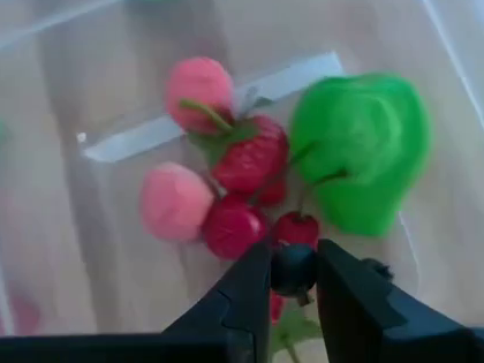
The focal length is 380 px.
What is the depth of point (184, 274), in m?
0.159
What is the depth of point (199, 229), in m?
0.143
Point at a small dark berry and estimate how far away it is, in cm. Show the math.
Pixel: (293, 267)
Opposite edges: (294, 244), (294, 297)
Apparent span = 297 − 244 = 53 px
Physical span ≈ 1.5 cm
Distance = focal length × physical span ÷ apparent span = 380 × 1.5 ÷ 53 = 10.8 cm
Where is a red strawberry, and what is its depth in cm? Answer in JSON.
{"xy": [252, 158], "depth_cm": 13.4}
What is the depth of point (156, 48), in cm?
17.2
